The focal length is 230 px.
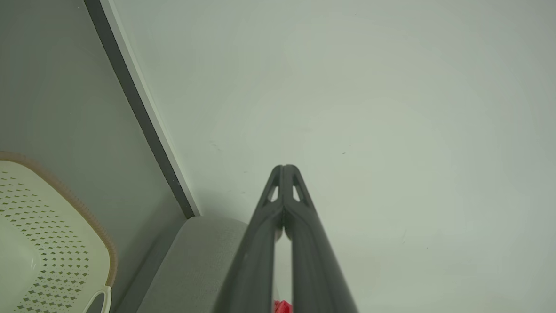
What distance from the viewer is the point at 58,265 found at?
0.39 m

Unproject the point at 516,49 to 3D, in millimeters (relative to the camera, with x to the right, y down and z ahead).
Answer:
(517, -231, 452)

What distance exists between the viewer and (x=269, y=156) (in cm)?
68.5

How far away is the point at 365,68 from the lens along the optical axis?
0.52m

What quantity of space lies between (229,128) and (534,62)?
737mm

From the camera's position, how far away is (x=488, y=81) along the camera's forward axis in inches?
19.61

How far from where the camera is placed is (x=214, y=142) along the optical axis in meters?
0.67

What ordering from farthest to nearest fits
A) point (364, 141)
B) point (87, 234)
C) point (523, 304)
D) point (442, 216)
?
point (523, 304), point (442, 216), point (364, 141), point (87, 234)

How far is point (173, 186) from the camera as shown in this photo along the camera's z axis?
0.78 m

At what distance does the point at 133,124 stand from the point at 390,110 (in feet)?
2.28

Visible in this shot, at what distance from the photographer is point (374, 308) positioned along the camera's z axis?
3.677 ft

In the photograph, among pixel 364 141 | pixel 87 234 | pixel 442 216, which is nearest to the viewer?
pixel 87 234

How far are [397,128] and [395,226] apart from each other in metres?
0.39

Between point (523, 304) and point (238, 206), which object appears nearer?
point (238, 206)

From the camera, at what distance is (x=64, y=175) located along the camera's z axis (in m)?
0.45

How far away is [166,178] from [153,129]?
18.9 centimetres

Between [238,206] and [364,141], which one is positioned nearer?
[364,141]

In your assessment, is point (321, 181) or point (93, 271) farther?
point (321, 181)

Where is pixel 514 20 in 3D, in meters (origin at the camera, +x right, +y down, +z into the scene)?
(0.486, -0.280, 0.422)

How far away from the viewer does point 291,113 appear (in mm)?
599

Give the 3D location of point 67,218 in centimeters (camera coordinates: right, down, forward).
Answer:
(-33.3, 9.8, 35.8)

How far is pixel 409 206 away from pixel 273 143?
0.49 meters

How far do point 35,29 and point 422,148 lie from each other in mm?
900
